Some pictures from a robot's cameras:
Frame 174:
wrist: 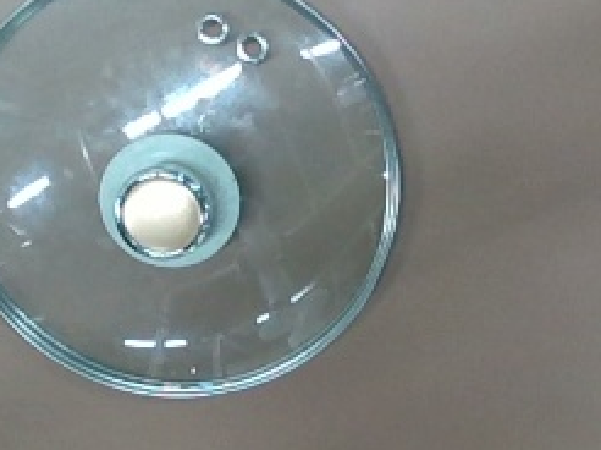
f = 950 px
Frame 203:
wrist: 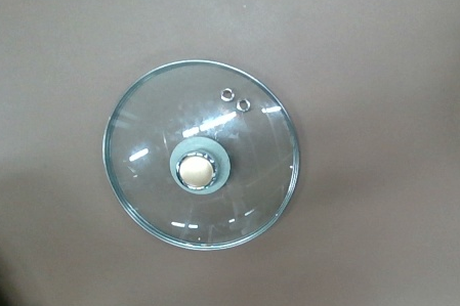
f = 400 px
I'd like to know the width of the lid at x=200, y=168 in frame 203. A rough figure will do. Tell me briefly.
The width across the lid at x=200, y=168 in frame 203 works out to 0.24 meters.
